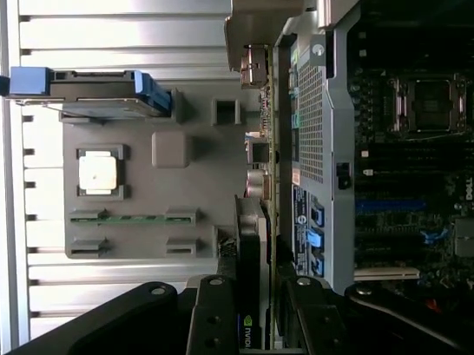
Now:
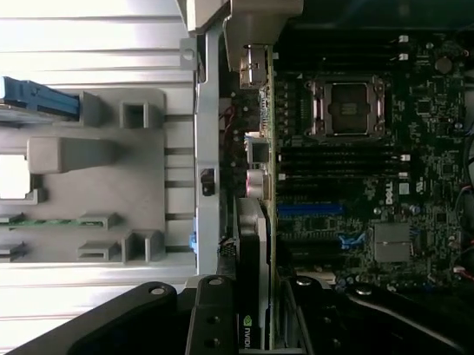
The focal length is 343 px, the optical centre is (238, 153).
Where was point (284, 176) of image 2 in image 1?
[372, 172]
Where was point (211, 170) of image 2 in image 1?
[345, 164]
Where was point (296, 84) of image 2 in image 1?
[380, 81]
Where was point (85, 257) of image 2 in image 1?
[172, 253]
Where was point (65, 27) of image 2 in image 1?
[148, 24]
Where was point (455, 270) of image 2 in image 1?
out of view
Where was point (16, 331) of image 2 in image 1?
hidden
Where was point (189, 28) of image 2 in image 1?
[321, 24]
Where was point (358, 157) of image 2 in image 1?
[440, 153]
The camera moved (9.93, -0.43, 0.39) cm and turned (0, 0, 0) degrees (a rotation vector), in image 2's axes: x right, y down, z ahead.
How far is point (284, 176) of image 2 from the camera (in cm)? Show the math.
Match in image 1: (372, 172)
Lens distortion: small
Without the rotation = (372, 172) rotated by (0, 0, 0) degrees = (372, 172)
Parallax in x = 372 - 284 = 88 px
Pixels from centre = 372 - 238 = 134 px
Depth = (focal length * move right - pixels from centre * move ahead) / parallax = (343 * 9.93 - 134 * 0.39) / 88 = (3405.99 - 52.26) / 88 = 3353.73 / 88 = 38.1 cm
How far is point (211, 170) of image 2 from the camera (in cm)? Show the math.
Match in image 1: (345, 164)
Lens distortion: small
Without the rotation = (345, 164) rotated by (0, 0, 0) degrees = (345, 164)
Parallax in x = 345 - 211 = 134 px
Pixels from centre = 345 - 238 = 107 px
Depth = (focal length * move right - pixels from centre * move ahead) / parallax = (343 * 9.93 - 107 * 0.39) / 134 = (3405.99 - 41.73) / 134 = 3364.26 / 134 = 25.1 cm
